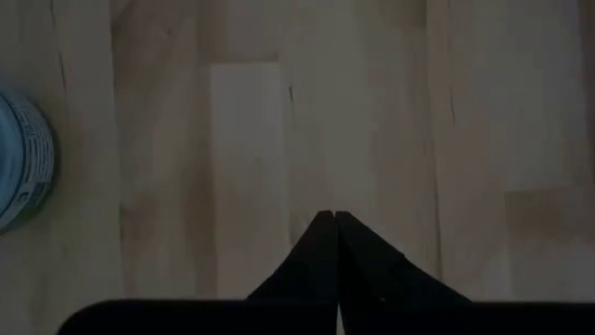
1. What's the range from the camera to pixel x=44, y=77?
It's 19 centimetres away.
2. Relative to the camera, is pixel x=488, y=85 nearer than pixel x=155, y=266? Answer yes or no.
no
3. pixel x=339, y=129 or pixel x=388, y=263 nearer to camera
I'd say pixel x=388, y=263.
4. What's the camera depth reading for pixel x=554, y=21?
23 centimetres.
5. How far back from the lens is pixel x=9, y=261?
18 centimetres, roughly.
